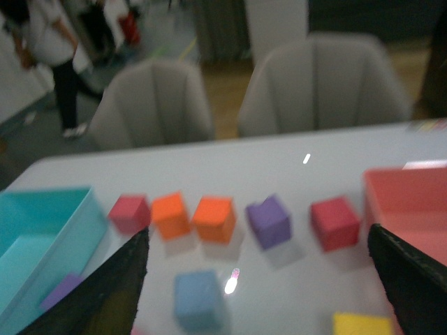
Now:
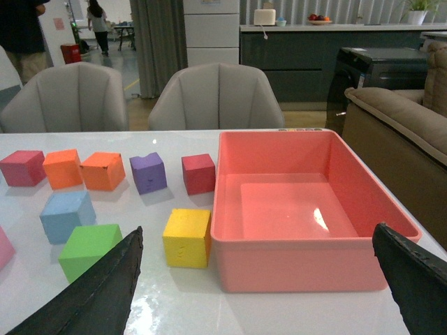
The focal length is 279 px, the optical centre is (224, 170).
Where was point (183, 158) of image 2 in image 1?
[313, 206]
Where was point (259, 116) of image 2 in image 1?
[371, 104]
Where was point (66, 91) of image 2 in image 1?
[144, 96]
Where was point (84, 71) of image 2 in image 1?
[159, 72]
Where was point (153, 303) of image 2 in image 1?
out of view
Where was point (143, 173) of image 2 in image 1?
[268, 231]
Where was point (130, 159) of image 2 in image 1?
[248, 209]
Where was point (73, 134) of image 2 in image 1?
[162, 152]
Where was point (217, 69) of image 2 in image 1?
[313, 47]
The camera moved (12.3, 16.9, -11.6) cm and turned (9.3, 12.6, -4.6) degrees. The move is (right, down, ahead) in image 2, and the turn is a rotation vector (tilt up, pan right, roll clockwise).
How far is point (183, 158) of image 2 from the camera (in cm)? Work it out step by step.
Match in image 1: (313, 206)
Lens distortion: small
With the camera's turn undone = (313, 206) rotated by (-9.3, -12.6, 4.6) degrees = (246, 256)
Parallax in y = 256 - 158 = 98 px
Pixels from centre = 256 - 170 = 86 px
Depth = (focal length * move down - pixels from centre * move ahead) / parallax = (279 * 16.9 - 86 * (-11.6)) / 98 = (4715.1 - (-997.6)) / 98 = 5712.7 / 98 = 58.3 cm
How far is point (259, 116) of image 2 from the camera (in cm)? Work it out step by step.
Match in image 1: (371, 104)
Lens distortion: small
With the camera's turn undone = (371, 104) rotated by (-9.3, -12.6, 4.6) degrees = (300, 162)
Parallax in y = 162 - 116 = 46 px
Pixels from centre = 162 - 170 = -8 px
Depth = (focal length * move down - pixels from centre * move ahead) / parallax = (279 * 16.9 - (-8) * (-11.6)) / 46 = (4715.1 - 92.8) / 46 = 4622.3 / 46 = 100.5 cm
